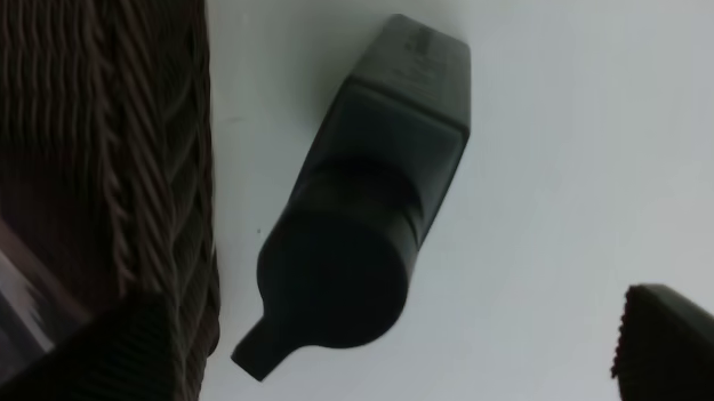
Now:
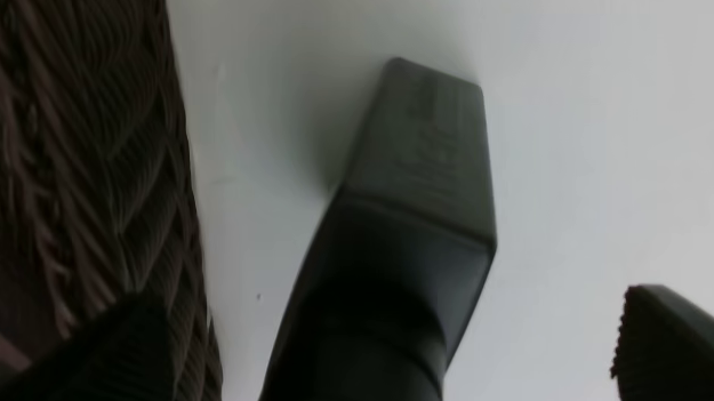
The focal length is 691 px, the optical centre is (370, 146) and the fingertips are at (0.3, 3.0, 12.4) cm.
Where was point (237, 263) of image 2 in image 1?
[242, 198]
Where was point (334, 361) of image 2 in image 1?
[335, 194]
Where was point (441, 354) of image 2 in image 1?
[418, 221]
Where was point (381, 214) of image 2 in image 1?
[379, 99]
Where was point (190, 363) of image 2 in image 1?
[194, 282]
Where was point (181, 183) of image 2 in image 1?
[201, 114]
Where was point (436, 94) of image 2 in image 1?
[431, 40]
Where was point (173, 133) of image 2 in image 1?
[198, 67]
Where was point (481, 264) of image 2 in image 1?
[456, 147]
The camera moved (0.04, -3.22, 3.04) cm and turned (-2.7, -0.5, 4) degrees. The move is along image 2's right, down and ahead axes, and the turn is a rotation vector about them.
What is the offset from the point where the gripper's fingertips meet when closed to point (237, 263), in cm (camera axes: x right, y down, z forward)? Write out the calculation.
In image 1: (242, 198)
Lens distortion: small
With the camera's turn undone = (242, 198) rotated by (2.7, 0.5, -4) degrees = (251, 174)
Parallax in y = 174 - 263 = -89 px
Pixels from centre = 174 - 146 = 28 px
Depth = (focal length * move down - pixels from centre * move ahead) / parallax = (691 * (-3.22) - 28 * 3.04) / (-89) = (-2225.02 - 85.12) / (-89) = -2310.14 / (-89) = 26.0 cm
Right of the camera = (x - centre x) * depth / focal length = (237 - 370) * 26.0 / 691 = -5.0 cm
Down from the camera = (y - centre y) * depth / focal length = (263 - 146) * 26.0 / 691 = 4.4 cm
Offset = (right, down, depth) - fingertips = (-5.0, 4.4, 26.0) - (0.3, 3.0, 12.4) = (-5.3, 1.4, 13.6) cm
Would closing now pinch that exact spot? no
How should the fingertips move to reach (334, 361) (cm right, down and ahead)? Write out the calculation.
In image 1: (335, 194)
Lens distortion: small
With the camera's turn undone = (335, 194) rotated by (2.7, 0.5, -4) degrees = (343, 163)
Parallax in y = 163 - 361 = -198 px
Pixels from centre = 163 - 146 = 17 px
Depth = (focal length * move down - pixels from centre * move ahead) / parallax = (691 * (-3.22) - 17 * 3.04) / (-198) = (-2225.02 - 51.68) / (-198) = -2276.7 / (-198) = 11.5 cm
Right of the camera = (x - centre x) * depth / focal length = (334 - 370) * 11.5 / 691 = -0.6 cm
Down from the camera = (y - centre y) * depth / focal length = (361 - 146) * 11.5 / 691 = 3.6 cm
Offset = (right, down, depth) - fingertips = (-0.6, 3.6, 11.5) - (0.3, 3.0, 12.4) = (-0.9, 0.6, -0.9) cm
Would closing now pinch that exact spot? yes
